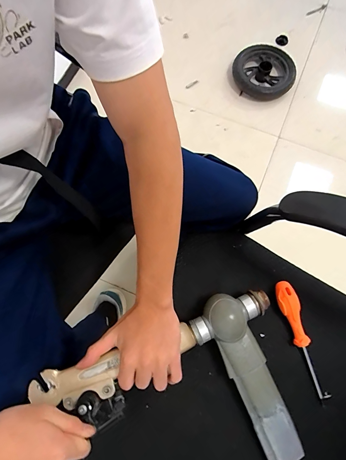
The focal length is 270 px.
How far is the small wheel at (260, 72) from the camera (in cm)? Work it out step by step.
Edges: (231, 72), (296, 72)
True size parallel to the image plane ≈ 28.0 cm
Size in the image = 296 − 231 = 65 px
Depth = focal length × true size ÷ size in the image = 270 × 28.0 ÷ 65 = 116.3 cm
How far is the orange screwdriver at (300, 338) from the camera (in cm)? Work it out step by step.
Edges: (277, 282), (323, 399)
True size parallel to the image plane ≈ 21.1 cm
Size in the image = √((323 − 277)² + (399 − 282)²) = 126 px
Depth = focal length × true size ÷ size in the image = 270 × 21.1 ÷ 126 = 45.2 cm
